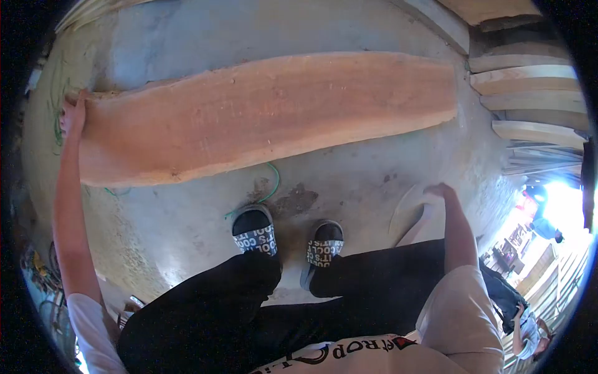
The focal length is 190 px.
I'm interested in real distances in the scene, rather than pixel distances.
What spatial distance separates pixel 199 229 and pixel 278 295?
445 millimetres

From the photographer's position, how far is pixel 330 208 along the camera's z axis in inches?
20.58

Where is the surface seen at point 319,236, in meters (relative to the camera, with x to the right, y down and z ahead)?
(0.045, 0.146, 0.539)

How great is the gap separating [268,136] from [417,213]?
644mm

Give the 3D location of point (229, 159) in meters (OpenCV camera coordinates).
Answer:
(-0.134, -0.046, 0.324)

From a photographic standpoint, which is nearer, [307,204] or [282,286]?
[307,204]

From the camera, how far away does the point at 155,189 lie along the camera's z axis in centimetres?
37.9

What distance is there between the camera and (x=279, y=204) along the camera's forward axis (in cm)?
48.1

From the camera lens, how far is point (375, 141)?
0.436 m

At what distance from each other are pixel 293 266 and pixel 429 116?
63.9cm

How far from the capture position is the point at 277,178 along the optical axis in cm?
44.4

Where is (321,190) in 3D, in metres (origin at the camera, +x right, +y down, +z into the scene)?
(0.043, 0.013, 0.488)

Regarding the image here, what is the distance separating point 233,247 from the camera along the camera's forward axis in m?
0.504

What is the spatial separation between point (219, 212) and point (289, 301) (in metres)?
0.533

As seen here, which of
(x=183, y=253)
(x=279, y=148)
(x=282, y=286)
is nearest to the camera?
(x=279, y=148)

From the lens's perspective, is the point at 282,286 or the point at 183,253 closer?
the point at 183,253

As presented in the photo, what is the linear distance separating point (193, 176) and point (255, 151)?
132mm

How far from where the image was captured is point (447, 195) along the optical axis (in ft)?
1.403

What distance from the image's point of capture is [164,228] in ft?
1.433

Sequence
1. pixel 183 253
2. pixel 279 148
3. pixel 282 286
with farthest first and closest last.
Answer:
pixel 282 286 > pixel 183 253 > pixel 279 148

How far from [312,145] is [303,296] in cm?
67.8

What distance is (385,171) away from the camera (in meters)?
0.517

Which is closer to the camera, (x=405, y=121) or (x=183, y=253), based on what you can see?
(x=405, y=121)
